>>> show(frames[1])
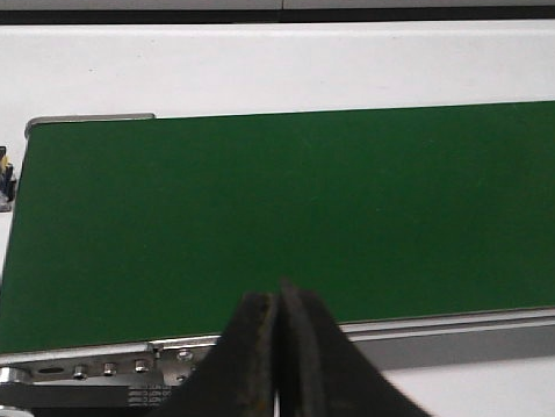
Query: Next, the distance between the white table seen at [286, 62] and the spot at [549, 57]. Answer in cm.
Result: 24.5 cm
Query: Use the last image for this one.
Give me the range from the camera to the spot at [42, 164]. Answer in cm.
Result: 33.9 cm
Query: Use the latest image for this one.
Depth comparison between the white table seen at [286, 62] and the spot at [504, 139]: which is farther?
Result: the white table seen at [286, 62]
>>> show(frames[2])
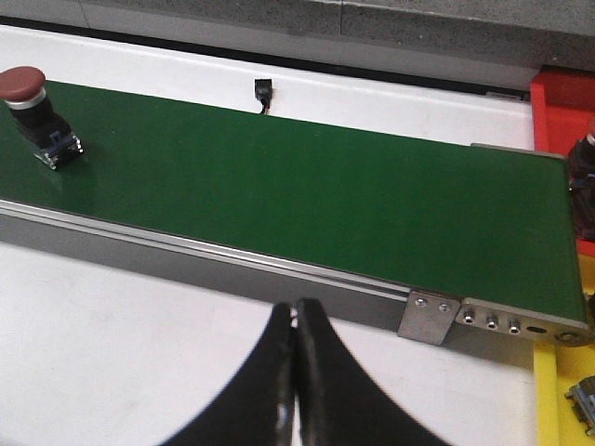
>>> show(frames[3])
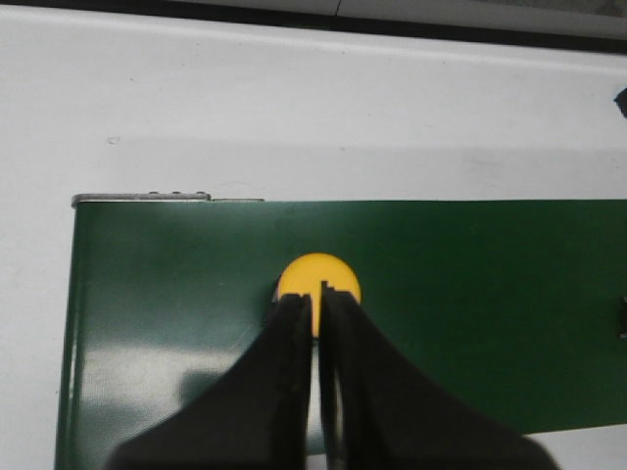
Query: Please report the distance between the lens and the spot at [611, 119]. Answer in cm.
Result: 46.3 cm
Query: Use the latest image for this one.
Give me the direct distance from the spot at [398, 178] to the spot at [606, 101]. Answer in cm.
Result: 23.5 cm
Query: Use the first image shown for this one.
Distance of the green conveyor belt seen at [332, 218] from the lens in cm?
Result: 32.9 cm
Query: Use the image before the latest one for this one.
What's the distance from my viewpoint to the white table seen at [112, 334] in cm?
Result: 36.8 cm
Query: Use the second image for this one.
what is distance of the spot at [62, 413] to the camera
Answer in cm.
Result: 33.1 cm
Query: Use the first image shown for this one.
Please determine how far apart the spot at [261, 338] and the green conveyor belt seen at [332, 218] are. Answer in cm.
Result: 23.8 cm
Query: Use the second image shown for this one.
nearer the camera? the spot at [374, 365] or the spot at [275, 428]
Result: the spot at [275, 428]
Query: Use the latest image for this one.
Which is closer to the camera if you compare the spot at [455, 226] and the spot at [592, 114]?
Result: the spot at [455, 226]
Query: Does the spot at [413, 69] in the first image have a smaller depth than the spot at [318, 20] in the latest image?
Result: no
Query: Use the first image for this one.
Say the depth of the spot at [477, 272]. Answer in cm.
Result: 31.3 cm
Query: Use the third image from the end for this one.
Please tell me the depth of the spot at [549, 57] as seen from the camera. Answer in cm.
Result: 52.8 cm
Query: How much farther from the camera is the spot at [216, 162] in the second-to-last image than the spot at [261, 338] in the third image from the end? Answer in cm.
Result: 29.3 cm
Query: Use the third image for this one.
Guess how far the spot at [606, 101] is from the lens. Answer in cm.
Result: 46.9 cm
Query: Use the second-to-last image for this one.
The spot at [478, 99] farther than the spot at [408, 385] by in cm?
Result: 20.1 cm
